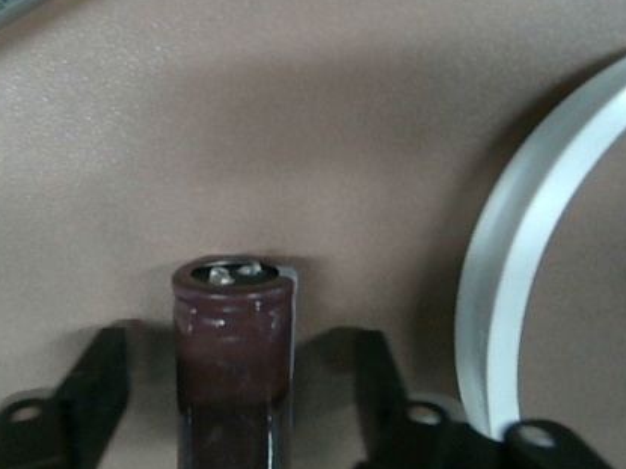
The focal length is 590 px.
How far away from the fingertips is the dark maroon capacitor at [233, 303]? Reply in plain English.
Around 4.6cm to the dark maroon capacitor at [233, 303].
